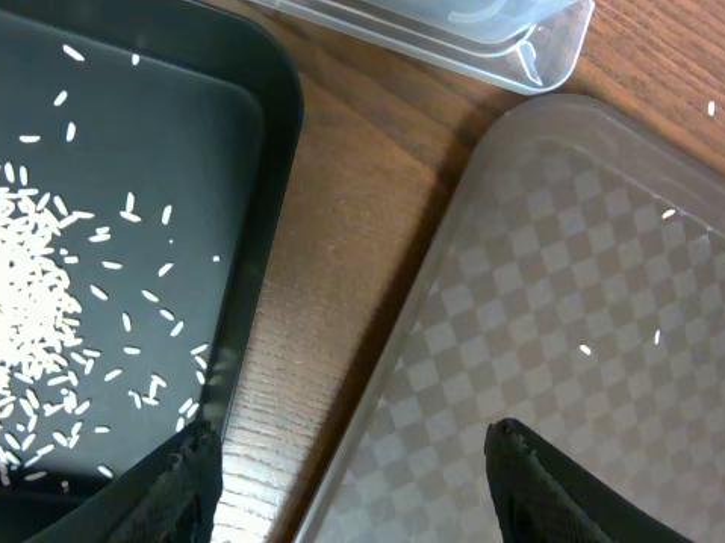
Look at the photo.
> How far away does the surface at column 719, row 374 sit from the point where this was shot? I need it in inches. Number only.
9.9
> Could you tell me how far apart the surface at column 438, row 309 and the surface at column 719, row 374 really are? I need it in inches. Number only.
6.2
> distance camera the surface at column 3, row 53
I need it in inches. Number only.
6.3
